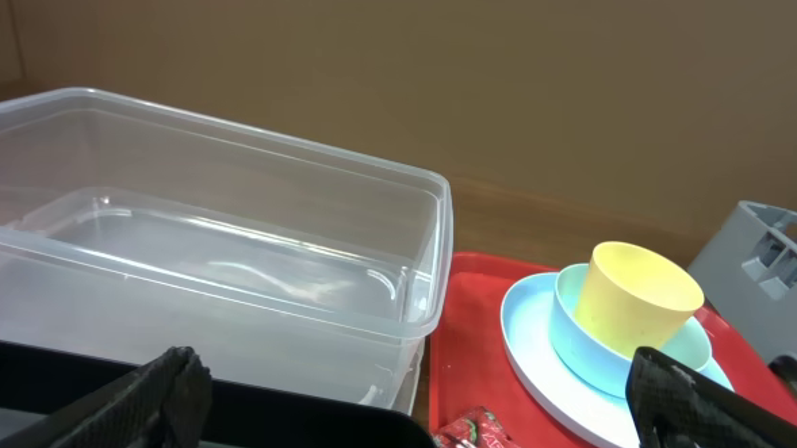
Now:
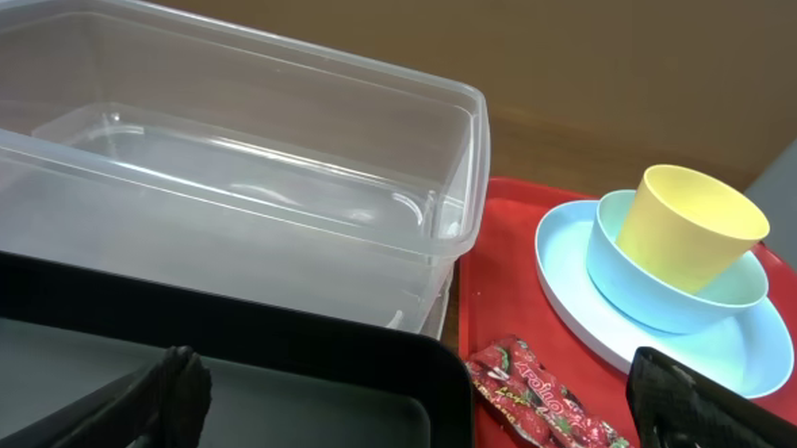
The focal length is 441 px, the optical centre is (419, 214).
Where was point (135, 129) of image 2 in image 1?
[123, 211]
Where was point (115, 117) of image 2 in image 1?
[105, 200]
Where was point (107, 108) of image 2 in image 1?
[98, 192]
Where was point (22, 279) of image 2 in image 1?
[8, 366]
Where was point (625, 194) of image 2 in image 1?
[582, 268]
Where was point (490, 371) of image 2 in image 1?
[458, 444]
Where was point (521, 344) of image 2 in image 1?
[489, 415]
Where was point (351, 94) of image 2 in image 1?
[328, 180]
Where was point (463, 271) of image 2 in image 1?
[433, 344]
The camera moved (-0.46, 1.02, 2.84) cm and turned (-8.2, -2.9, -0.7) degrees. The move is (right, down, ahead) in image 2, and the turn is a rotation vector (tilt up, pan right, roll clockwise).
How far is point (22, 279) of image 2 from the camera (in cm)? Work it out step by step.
Match in image 1: (8, 366)
Lens distortion: small
With the camera's turn undone = (8, 366) rotated by (8.2, 2.9, 0.7) degrees = (60, 289)
Disparity in x = 60 - 22 = 38 px
Pixels from centre = 60 - 419 = -359 px
Depth = (focal length * move right - pixels from centre * move ahead) / disparity = (441 * (-0.46) - (-359) * 2.84) / 38 = (-202.86 - (-1019.56)) / 38 = 816.7 / 38 = 21.5 cm
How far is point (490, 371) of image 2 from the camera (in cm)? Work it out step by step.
Match in image 1: (458, 444)
Lens distortion: small
With the camera's turn undone = (458, 444) rotated by (8.2, 2.9, 0.7) degrees = (475, 370)
Disparity in x = 475 - 490 = -15 px
Pixels from centre = 475 - 419 = 56 px
Depth = (focal length * move right - pixels from centre * move ahead) / disparity = (441 * (-0.46) - 56 * 2.84) / (-15) = (-202.86 - 159.04) / (-15) = -361.9 / (-15) = 24.1 cm
